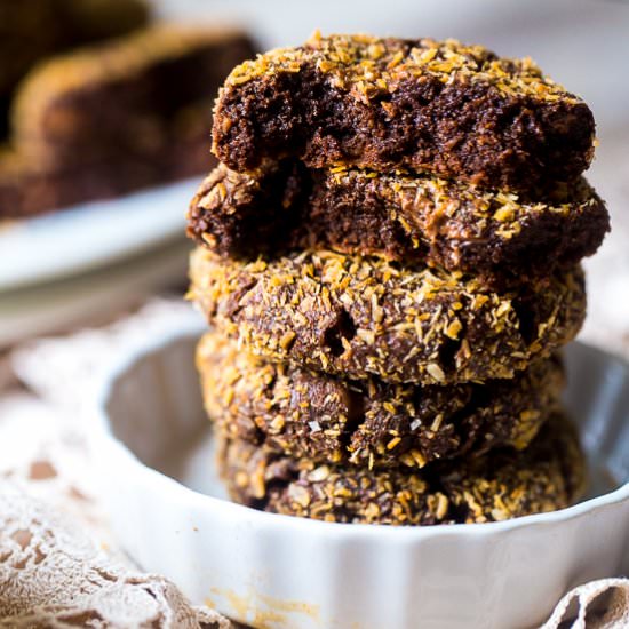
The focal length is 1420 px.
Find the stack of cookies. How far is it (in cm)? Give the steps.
Location: (395, 281)
Endpoints: (391, 41), (395, 522)
Size in pixels = sqrt((395 - 391)**2 + (522 - 41)**2) = 481 px
Actual size ~ 7.9 cm
Distance = focal length * actual size / size in pixels = 1420 * 7.9 / 481 = 23.3 cm
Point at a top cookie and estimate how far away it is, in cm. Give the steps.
Location: (405, 113)
Endpoints: (220, 96), (594, 127)
Size in pixels = sqrt((594 - 220)**2 + (127 - 96)**2) = 375 px
Actual size ~ 6.0 cm
Distance = focal length * actual size / size in pixels = 1420 * 6.0 / 375 = 22.7 cm
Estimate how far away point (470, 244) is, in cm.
22.4
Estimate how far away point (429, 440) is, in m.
0.238
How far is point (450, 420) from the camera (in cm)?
23.9
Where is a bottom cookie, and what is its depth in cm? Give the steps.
Location: (413, 491)
Endpoints: (228, 487), (584, 480)
Size in pixels = sqrt((584 - 228)**2 + (487 - 480)**2) = 356 px
Actual size ~ 6.2 cm
Distance = focal length * actual size / size in pixels = 1420 * 6.2 / 356 = 24.7 cm
